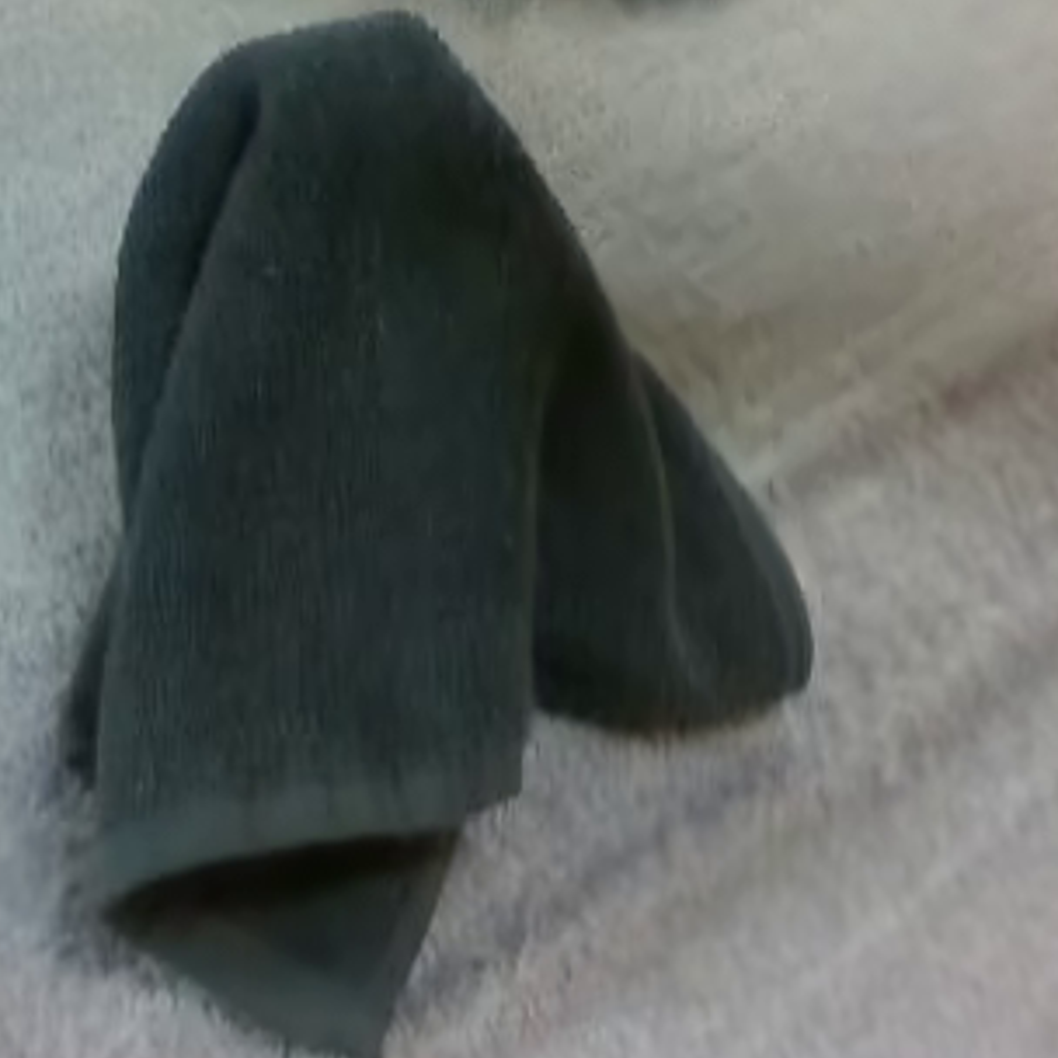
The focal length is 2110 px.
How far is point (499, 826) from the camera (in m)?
0.443
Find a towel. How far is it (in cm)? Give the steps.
Pixel: (426, 509)
Opposite edges: (72, 754), (600, 295)
Size in pixels = √((600 - 72)² + (754 - 295)²) = 700 px
Actual size ≈ 14.5 cm
Distance from the camera = focal length · actual size / size in pixels = 2110 · 14.5 / 700 = 43.7 cm
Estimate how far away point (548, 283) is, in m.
0.413
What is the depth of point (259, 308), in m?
0.394
